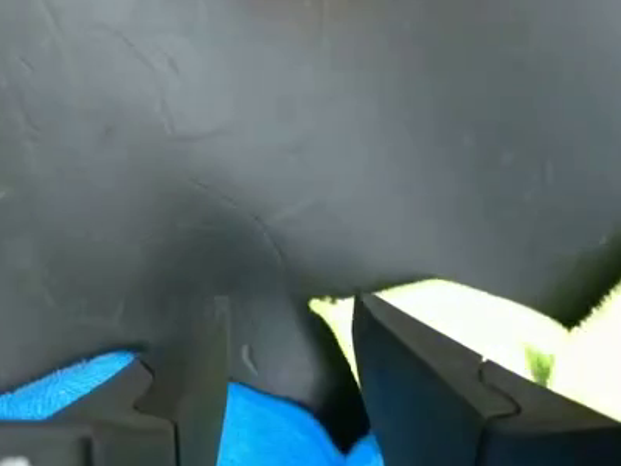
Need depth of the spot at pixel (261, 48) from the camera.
It's roughly 0.16 m from the lens.
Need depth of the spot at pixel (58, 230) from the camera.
It's roughly 0.15 m from the lens.
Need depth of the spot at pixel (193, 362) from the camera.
It's roughly 0.07 m from the lens.
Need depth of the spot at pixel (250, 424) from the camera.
It's roughly 0.15 m from the lens.
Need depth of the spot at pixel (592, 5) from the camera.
It's roughly 0.18 m from the lens.
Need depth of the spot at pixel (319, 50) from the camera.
It's roughly 0.16 m from the lens.
